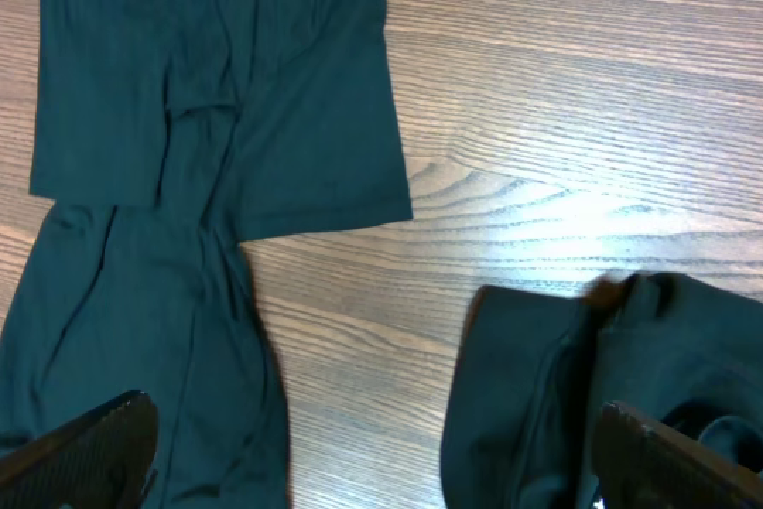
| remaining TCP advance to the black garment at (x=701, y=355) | 0.158 m |
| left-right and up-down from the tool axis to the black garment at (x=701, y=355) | Right 0.203 m; down 0.109 m |
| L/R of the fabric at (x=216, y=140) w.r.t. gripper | Left |
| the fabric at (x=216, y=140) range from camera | 0.333 m |
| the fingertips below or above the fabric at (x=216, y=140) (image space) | Below |
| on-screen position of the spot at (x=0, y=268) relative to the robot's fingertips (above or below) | Above |
